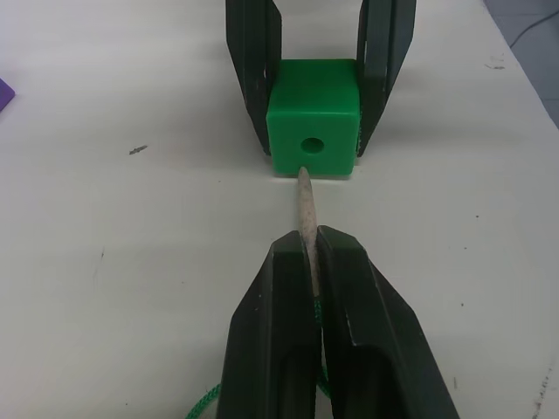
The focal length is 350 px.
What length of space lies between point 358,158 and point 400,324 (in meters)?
0.077

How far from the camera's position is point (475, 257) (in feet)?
0.349

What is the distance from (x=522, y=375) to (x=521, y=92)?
0.372 feet

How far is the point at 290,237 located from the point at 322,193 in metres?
0.038

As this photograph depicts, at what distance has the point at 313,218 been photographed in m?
0.109

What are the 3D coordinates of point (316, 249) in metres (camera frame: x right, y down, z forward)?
(0.011, 0.011, 0.094)

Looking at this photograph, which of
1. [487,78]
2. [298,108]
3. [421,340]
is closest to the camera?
[421,340]

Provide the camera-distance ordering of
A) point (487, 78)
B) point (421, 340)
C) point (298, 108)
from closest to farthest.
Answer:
point (421, 340) < point (298, 108) < point (487, 78)

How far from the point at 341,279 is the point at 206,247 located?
0.189ft

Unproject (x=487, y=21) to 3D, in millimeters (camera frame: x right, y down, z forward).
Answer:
(105, -93, 169)

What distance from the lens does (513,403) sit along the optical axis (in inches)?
3.40

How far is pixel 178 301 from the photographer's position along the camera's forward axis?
0.105m

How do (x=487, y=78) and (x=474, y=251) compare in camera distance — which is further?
(x=487, y=78)

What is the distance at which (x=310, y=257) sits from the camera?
95mm

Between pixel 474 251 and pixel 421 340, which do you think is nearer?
pixel 421 340

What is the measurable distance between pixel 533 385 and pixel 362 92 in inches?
3.72

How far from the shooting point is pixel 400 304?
0.067 m

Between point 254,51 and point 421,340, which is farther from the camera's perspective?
point 254,51

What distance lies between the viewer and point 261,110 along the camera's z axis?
11.6cm

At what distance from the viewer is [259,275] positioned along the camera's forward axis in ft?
0.249

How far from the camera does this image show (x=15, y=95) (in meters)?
0.166

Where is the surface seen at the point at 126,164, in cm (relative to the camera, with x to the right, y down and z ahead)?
(-6.0, -1.7, 13.6)
